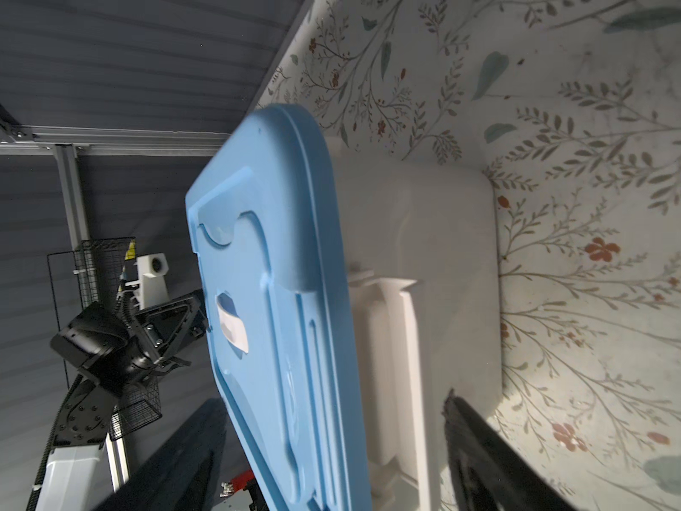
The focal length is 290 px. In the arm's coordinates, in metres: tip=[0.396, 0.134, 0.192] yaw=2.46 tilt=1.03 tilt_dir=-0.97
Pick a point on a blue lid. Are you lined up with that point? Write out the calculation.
Blue lid: at (260, 199)
Going straight down, the gripper lands at: (414, 370)
Gap right in the image ≈ -0.051 m
Gap up in the image ≈ 0.063 m
Image right, in the arm's axes = (cos(yaw), sin(yaw)) = (cos(2.46), sin(2.46)) = (-0.777, 0.630)
Image up, in the arm's axes = (-sin(yaw), cos(yaw)) = (-0.630, -0.777)
Move = gap right * image right + gap up * image up = -0.051 * (-0.777, 0.630) + 0.063 * (-0.630, -0.777) = (0.000, -0.081) m
Target = tip + move = (0.396, 0.134) + (0.000, -0.081) = (0.396, 0.053) m
Distance to move = sqrt(0.000^2 + (-0.081)^2) = 0.081 m
Lined up (within 0.02 m)? 0.081 >= 0.02, so no
